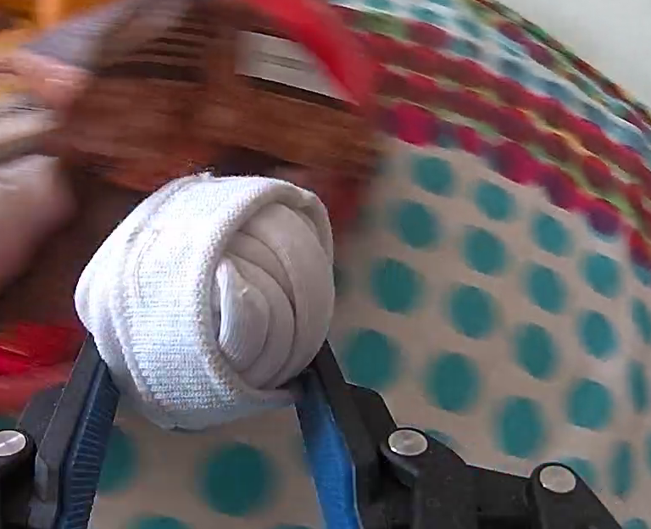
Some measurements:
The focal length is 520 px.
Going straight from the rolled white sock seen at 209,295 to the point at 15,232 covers 111mm.
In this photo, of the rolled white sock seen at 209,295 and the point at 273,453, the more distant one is the point at 273,453.
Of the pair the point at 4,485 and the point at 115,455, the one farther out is the point at 115,455.
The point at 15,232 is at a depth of 156mm.
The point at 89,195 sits 195mm from the camera.
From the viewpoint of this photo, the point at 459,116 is 278mm away.
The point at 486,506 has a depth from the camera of 76mm.
